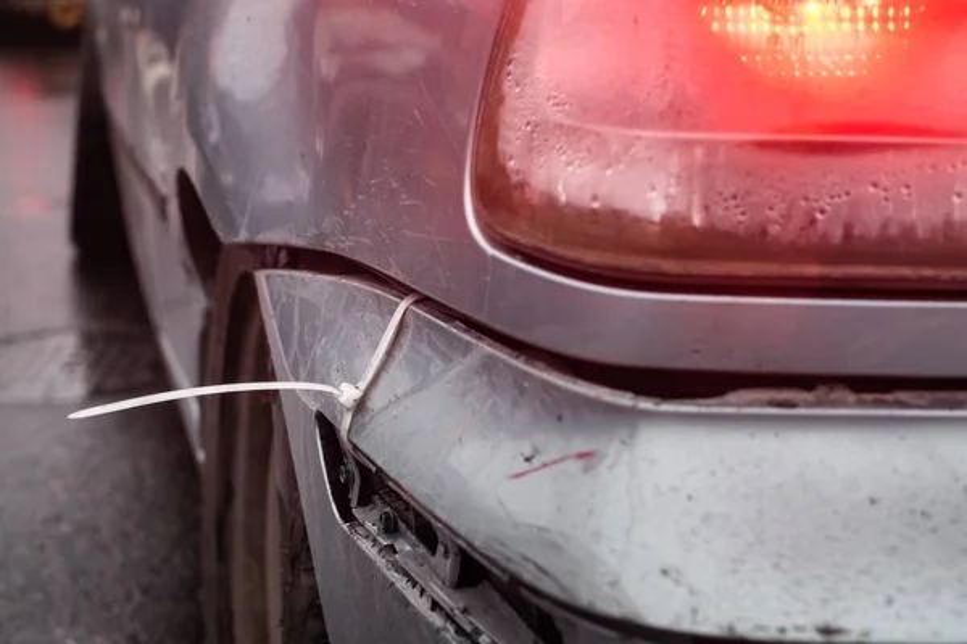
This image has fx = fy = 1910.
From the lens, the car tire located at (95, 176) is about 3.36 m away.
